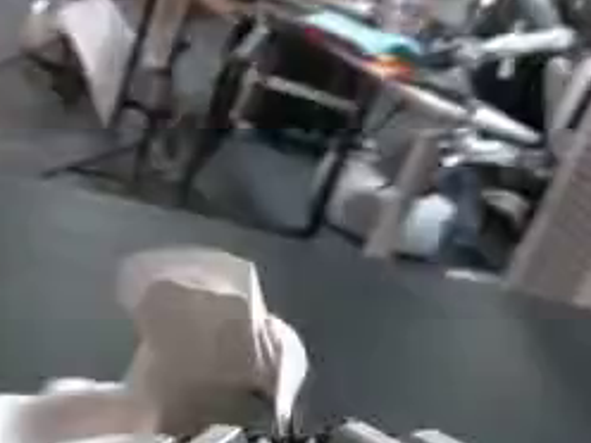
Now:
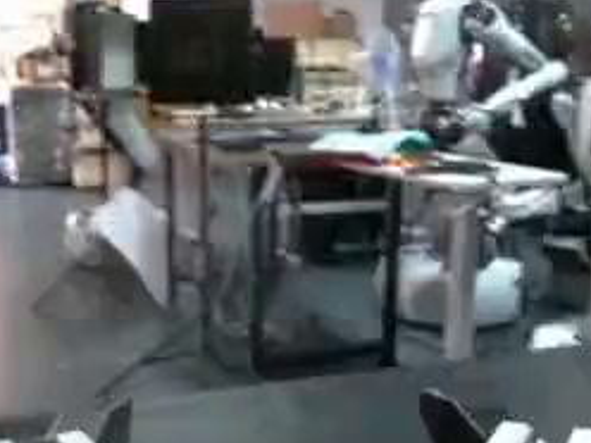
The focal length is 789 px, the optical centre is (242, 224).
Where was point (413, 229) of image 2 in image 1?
[366, 140]
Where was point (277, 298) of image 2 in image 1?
[215, 158]
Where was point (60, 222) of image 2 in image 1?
[26, 4]
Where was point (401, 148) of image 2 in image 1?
[391, 52]
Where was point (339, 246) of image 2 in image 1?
[291, 130]
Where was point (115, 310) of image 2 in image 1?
[55, 110]
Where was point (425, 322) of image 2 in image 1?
[349, 230]
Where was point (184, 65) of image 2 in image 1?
out of view
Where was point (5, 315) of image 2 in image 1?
out of view
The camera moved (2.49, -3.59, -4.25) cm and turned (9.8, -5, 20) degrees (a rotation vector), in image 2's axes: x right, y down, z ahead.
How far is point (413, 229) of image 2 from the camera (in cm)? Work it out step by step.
Same point in image 1: (366, 140)
Lens distortion: small
With the camera's turn undone = (366, 140) rotated by (-9.8, 5, -20) degrees = (422, 223)
Disparity in x = 422 - 413 = 9 px, too small to triangulate
Depth: about 357.3 cm
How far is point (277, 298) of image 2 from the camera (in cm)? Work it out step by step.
Same point in image 1: (215, 158)
Lens distortion: small
With the camera's turn undone = (215, 158) rotated by (-9.8, 5, -20) degrees = (285, 292)
Disparity in x = 285 - 277 = 8 px, too small to triangulate
Depth: about 363.0 cm
